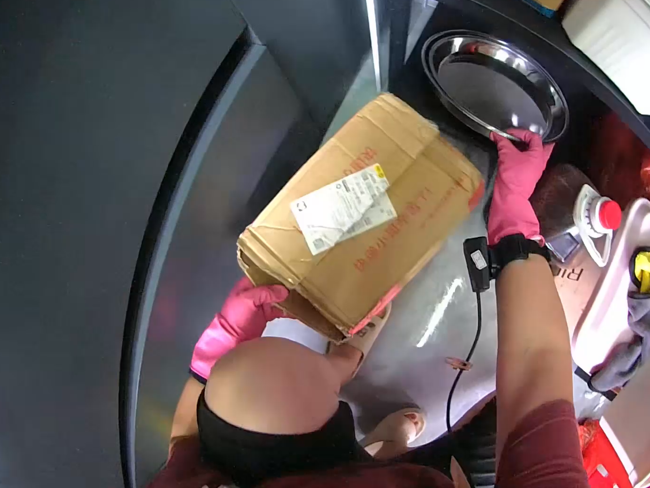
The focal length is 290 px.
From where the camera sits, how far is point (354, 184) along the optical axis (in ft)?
1.222

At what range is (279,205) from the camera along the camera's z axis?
380mm

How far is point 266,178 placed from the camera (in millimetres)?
380

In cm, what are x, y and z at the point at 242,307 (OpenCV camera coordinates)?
(-10.7, 8.2, 36.0)

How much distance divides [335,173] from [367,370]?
1.544 ft

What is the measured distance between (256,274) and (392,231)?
0.195 m

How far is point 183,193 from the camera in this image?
25.2 cm

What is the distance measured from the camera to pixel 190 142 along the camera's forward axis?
0.247 meters

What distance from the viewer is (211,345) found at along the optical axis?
357 mm

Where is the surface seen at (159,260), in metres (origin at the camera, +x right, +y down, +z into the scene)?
(-0.168, 0.017, 0.261)

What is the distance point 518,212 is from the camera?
0.303 metres

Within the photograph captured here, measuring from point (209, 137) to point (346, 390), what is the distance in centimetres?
62.0

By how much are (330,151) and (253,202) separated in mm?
123

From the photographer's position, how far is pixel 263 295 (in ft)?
1.231

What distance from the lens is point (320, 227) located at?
37.9 centimetres

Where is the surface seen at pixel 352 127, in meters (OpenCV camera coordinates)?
(0.035, -0.157, 0.367)
